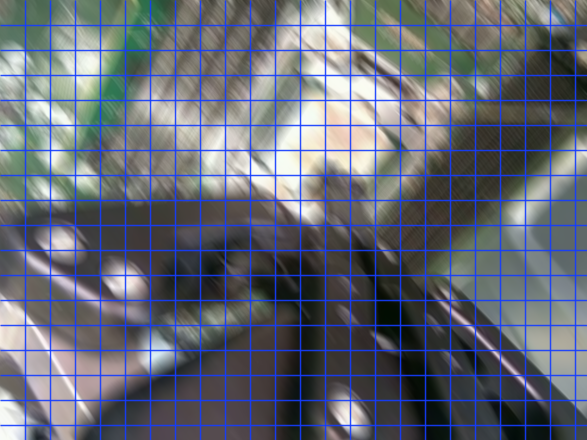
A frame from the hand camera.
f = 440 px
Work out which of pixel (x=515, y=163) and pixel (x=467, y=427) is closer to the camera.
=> pixel (x=467, y=427)
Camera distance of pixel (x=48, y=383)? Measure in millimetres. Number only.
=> 65
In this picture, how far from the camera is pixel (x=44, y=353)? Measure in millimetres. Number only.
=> 65
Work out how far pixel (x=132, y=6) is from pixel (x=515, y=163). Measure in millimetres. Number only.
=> 164
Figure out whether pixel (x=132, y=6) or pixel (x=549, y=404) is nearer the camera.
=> pixel (x=549, y=404)
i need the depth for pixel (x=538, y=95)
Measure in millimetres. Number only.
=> 177
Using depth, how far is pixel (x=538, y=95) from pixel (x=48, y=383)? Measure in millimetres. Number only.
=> 192
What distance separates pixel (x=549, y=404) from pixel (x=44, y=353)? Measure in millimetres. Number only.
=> 96
